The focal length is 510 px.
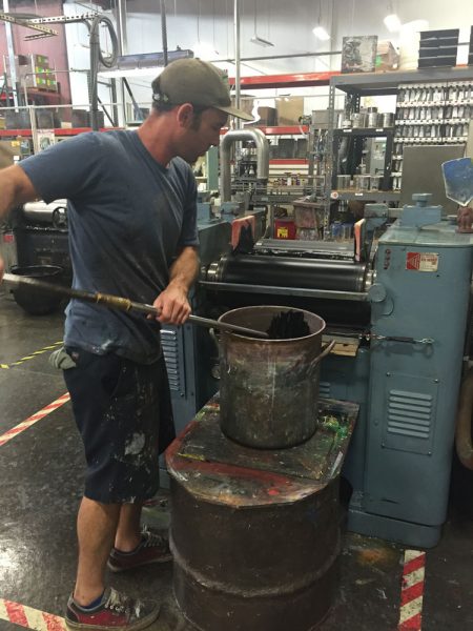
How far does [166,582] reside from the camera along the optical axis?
1586mm

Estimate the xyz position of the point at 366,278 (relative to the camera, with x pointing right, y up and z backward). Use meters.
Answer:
(0.41, 0.12, -1.63)

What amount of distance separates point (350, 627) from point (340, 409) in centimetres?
60

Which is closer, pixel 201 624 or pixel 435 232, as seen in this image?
pixel 201 624

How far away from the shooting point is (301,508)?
1.23 meters

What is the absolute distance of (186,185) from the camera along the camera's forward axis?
146cm

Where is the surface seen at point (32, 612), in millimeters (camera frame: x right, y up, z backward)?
(-592, -859, -1479)

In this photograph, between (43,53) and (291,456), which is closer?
(291,456)

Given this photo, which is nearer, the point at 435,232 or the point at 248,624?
the point at 248,624

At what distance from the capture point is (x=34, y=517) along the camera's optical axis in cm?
189

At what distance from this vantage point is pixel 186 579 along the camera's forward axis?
1367 millimetres

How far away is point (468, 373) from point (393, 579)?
2.30ft

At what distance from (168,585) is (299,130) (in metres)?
6.13

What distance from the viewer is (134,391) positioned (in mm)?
1317

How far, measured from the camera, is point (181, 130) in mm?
1255

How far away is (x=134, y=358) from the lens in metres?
1.29

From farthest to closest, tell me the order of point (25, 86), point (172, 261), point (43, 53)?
point (43, 53) > point (25, 86) > point (172, 261)

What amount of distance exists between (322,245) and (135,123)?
151 inches

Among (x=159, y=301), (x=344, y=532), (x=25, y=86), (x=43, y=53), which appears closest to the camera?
(x=159, y=301)

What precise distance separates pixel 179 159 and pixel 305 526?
3.41 feet

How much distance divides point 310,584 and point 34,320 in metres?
3.59

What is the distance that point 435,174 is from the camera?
7.95 feet

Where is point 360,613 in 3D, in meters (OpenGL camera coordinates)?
(0.35, -0.86, -1.47)
